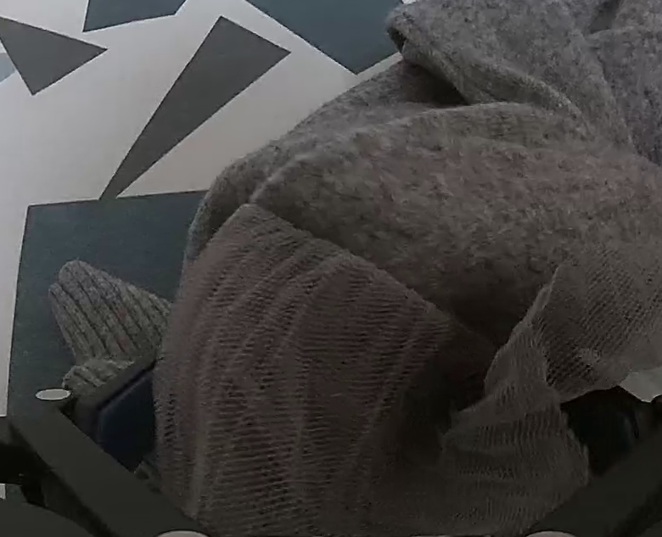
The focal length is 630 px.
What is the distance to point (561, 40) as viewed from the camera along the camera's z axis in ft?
0.672

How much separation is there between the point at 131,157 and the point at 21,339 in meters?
0.104

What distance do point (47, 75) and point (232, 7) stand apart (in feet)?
0.403

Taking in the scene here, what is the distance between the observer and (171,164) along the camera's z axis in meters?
0.281

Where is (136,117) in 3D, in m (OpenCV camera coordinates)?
(-0.099, -0.075, 0.304)

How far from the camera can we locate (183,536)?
6.6 cm

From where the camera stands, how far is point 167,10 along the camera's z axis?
14.62 inches

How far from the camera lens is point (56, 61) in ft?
1.119

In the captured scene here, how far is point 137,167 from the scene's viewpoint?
281 millimetres

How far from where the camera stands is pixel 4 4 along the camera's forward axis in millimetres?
397

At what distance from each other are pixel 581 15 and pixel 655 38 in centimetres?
3.6

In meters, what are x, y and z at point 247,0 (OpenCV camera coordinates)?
(-0.055, -0.168, 0.375)

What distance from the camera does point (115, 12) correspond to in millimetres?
374

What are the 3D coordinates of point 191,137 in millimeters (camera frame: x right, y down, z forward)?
(-67, -61, 293)

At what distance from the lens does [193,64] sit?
1.088 ft
